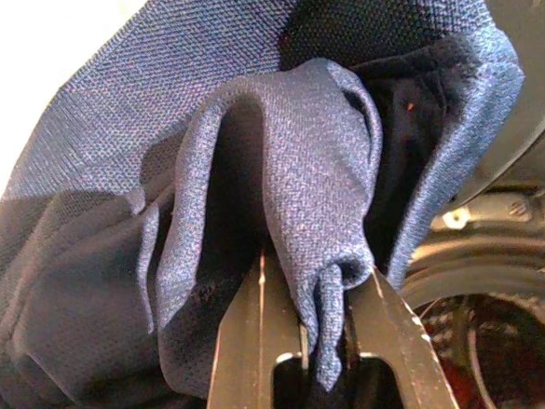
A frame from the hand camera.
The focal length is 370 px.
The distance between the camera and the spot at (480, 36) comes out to 9.6 centimetres.
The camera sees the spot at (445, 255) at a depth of 31.1 centimetres.
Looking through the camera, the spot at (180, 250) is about 8.8 centimetres away.
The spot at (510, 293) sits 27.2 centimetres from the camera.
